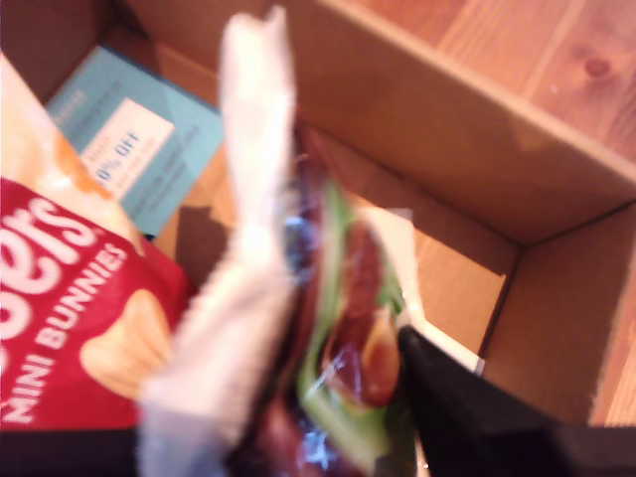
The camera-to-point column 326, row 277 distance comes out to 3.5 in.
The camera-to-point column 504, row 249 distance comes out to 7.6 in.
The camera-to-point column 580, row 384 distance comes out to 4.8 in.
